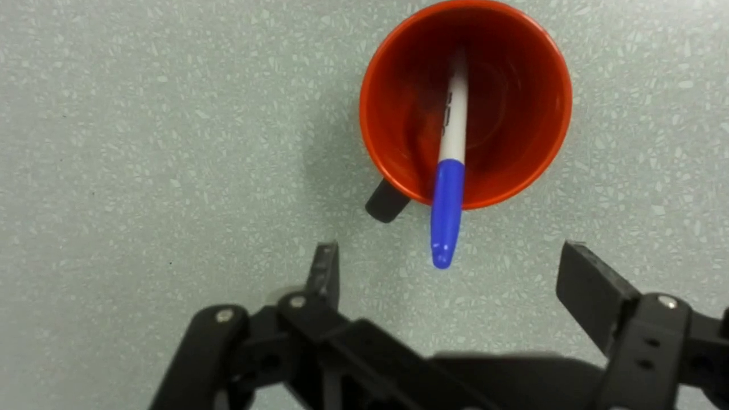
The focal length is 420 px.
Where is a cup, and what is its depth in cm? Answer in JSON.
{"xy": [520, 87], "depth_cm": 22.6}
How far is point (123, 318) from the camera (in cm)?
35.4
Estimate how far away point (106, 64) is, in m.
0.291
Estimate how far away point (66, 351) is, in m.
0.377
